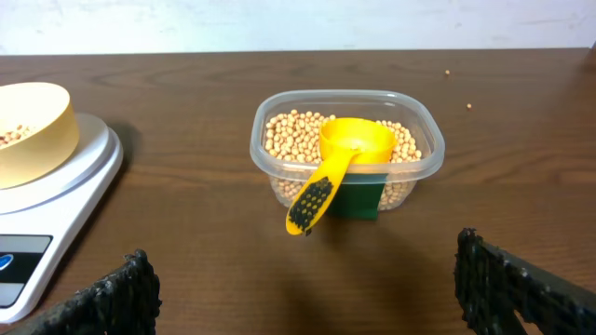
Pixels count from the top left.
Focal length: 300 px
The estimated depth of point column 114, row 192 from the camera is 12.1 in.
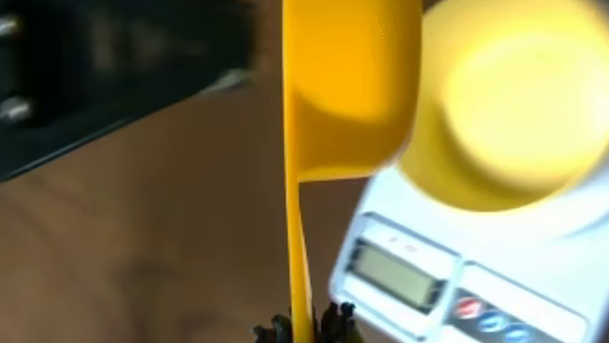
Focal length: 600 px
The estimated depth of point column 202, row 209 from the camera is 19.6 in.
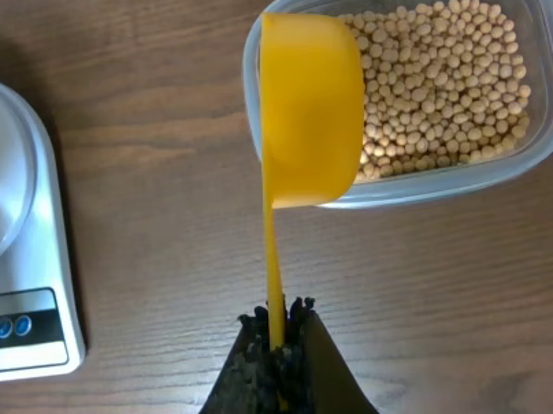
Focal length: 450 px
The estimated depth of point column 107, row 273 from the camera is 12.4 in.
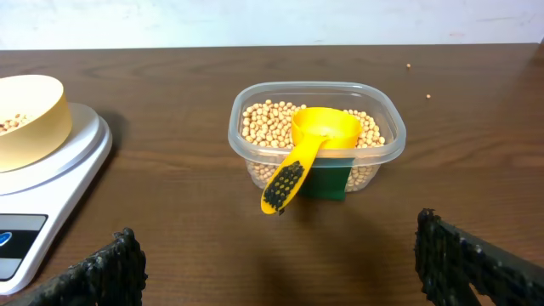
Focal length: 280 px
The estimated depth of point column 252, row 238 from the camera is 9.8 in.
